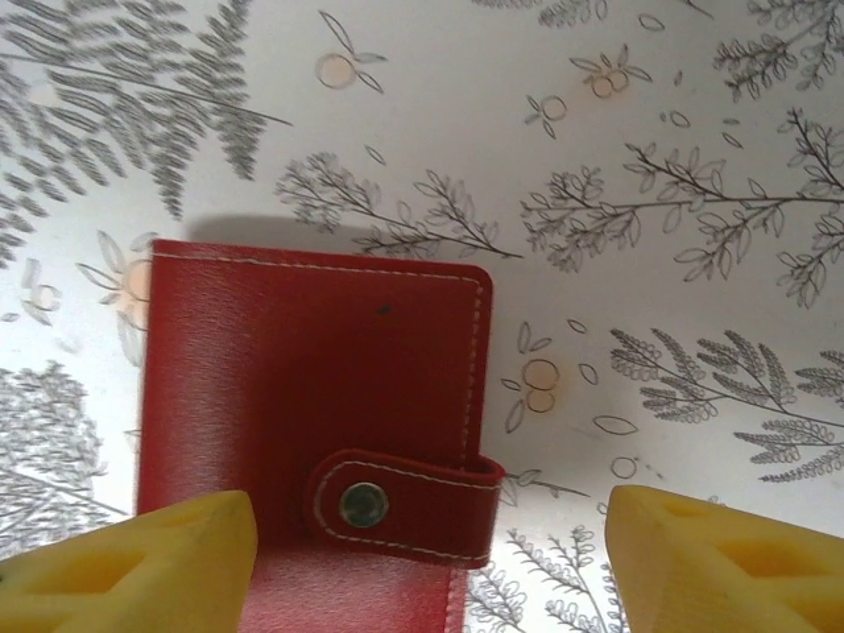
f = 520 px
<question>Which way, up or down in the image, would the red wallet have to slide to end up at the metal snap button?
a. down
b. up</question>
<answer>a</answer>
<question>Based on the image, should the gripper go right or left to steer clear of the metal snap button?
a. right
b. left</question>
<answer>a</answer>
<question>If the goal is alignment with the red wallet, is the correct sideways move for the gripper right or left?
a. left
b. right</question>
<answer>a</answer>
